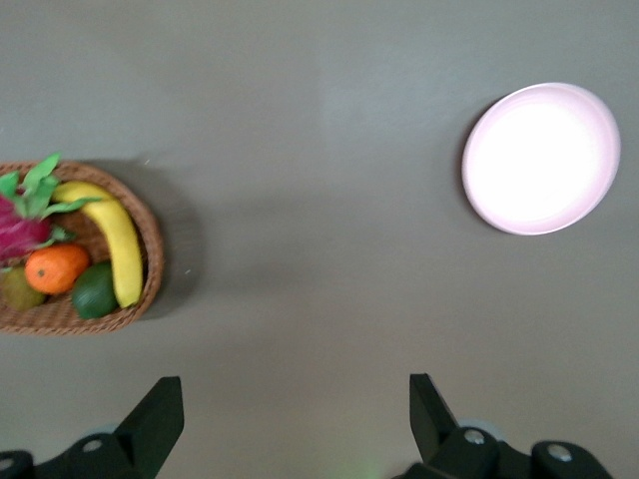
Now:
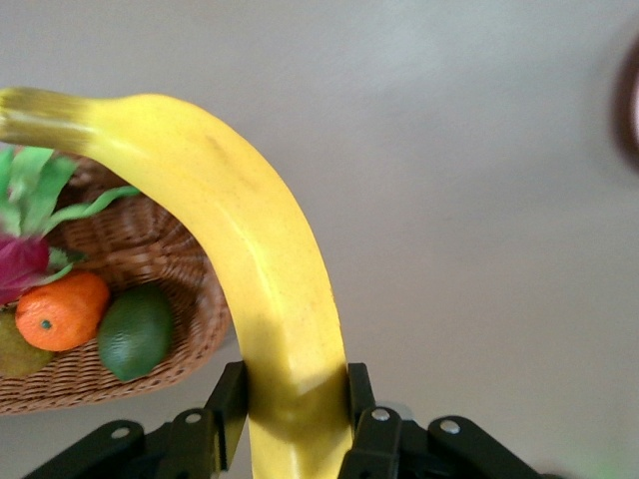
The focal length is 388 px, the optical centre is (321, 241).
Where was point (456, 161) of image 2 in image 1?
[335, 203]
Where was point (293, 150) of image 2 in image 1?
[220, 182]
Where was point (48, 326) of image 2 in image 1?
[41, 274]
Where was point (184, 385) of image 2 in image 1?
[131, 341]
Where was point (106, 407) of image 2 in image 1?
[76, 349]
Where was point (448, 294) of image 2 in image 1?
[330, 303]
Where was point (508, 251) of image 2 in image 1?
[377, 276]
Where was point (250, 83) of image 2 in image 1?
[195, 136]
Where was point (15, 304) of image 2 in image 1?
[25, 258]
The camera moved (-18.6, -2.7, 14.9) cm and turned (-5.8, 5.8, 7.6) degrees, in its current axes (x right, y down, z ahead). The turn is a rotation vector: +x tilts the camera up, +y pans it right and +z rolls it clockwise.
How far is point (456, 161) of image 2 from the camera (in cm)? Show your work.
Same point in image 1: (335, 203)
Lens distortion: small
Without the rotation = (335, 203) rotated by (5.8, -5.8, -7.6) degrees = (288, 164)
Disparity in x = 288 - 456 = -168 px
Pixels from centre = 288 - 321 = -33 px
Depth = (focal length × move right - pixels from centre × move ahead) / disparity = (388 × (-18.6) - (-33) × 14.9) / (-168) = (-7216.8 - (-491.7)) / (-168) = -6725.1 / (-168) = 40.0 cm
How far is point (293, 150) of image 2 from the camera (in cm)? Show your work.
Same point in image 1: (220, 182)
Lens distortion: small
Without the rotation = (220, 182) rotated by (5.8, -5.8, -7.6) degrees = (164, 156)
Disparity in x = 164 - 293 = -129 px
Pixels from centre = 164 - 321 = -157 px
Depth = (focal length × move right - pixels from centre × move ahead) / disparity = (388 × (-18.6) - (-157) × 14.9) / (-129) = (-7216.8 - (-2339.3)) / (-129) = -4877.5 / (-129) = 37.8 cm
